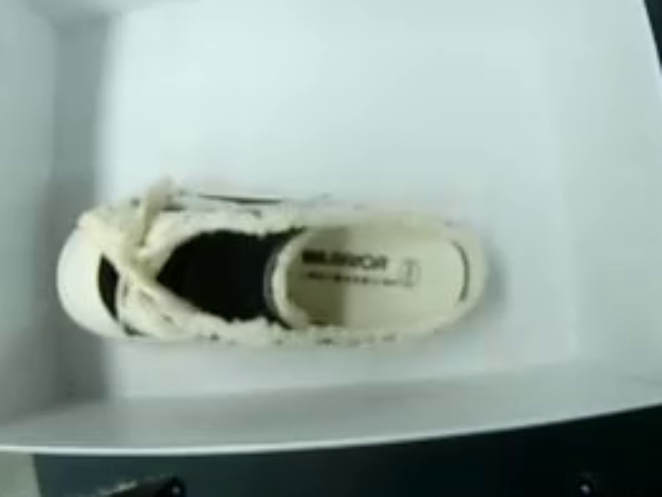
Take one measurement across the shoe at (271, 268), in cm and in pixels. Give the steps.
Physical span: about 7.1 cm
Endpoints: (265, 347), (277, 200)
Apparent span = sqrt((277 - 265)^2 + (347 - 200)^2) = 147 px
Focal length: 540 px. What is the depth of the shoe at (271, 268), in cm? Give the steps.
Depth = focal length * physical span / apparent span = 540 * 7.1 / 147 = 26.1 cm
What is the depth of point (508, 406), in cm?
24.1
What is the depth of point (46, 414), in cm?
27.8
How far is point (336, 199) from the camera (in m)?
0.339
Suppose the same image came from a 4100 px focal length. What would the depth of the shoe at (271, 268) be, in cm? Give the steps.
Depth = focal length * physical span / apparent span = 4100 * 7.1 / 147 = 198.0 cm
